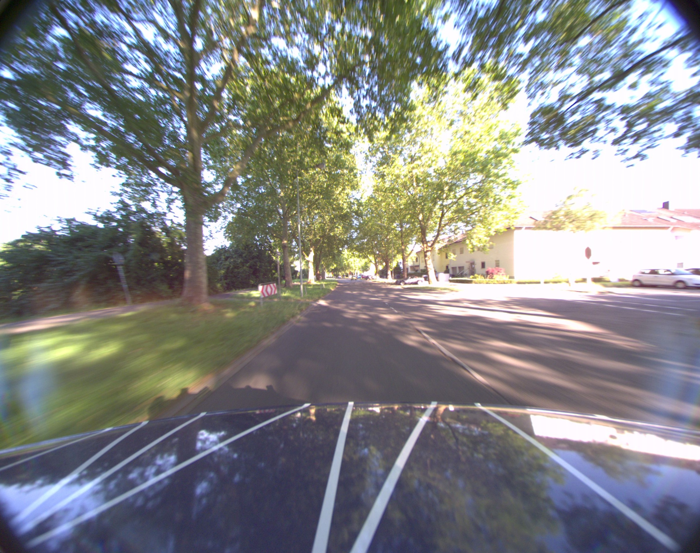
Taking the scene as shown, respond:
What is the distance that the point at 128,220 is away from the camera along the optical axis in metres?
16.1

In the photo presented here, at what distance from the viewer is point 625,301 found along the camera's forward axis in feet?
41.9

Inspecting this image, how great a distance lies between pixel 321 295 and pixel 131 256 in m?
11.3

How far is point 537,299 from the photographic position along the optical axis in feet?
45.8

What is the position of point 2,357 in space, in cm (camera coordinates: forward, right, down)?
(447, -634, 142)

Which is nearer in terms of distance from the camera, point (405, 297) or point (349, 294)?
point (405, 297)

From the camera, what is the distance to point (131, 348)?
5.27 metres

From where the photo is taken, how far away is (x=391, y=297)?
56.2 ft

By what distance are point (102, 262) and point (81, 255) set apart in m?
1.13

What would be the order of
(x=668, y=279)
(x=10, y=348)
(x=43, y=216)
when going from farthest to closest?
(x=668, y=279) > (x=43, y=216) > (x=10, y=348)

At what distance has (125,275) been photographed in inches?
580

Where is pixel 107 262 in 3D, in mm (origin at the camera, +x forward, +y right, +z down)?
(15473, -15379, -1063)

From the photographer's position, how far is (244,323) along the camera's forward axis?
777cm

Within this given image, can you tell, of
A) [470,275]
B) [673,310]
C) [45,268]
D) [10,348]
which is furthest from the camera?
[470,275]

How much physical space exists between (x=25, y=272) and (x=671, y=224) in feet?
198

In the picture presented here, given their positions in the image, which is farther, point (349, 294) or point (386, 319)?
point (349, 294)

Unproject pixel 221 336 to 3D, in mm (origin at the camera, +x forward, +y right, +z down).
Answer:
(6231, -3281, 1443)

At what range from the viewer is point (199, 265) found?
32.7 feet

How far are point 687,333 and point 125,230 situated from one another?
85.6ft

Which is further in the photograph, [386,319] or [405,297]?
[405,297]

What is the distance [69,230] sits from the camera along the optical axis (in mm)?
16620

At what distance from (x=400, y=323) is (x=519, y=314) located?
16.2ft

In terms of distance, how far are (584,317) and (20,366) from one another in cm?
1428
